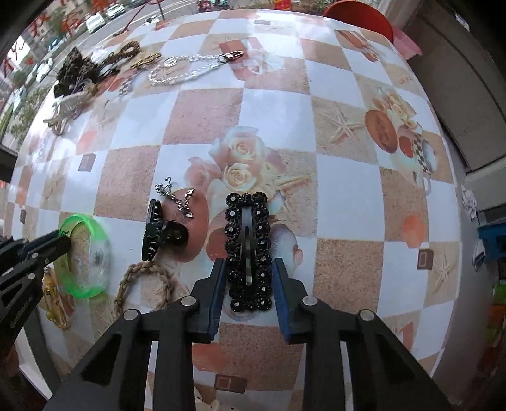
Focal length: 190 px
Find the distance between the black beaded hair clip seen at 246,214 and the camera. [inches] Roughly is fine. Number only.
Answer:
5
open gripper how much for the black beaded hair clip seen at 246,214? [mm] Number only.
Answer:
28
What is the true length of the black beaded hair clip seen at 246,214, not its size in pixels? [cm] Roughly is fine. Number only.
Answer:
8
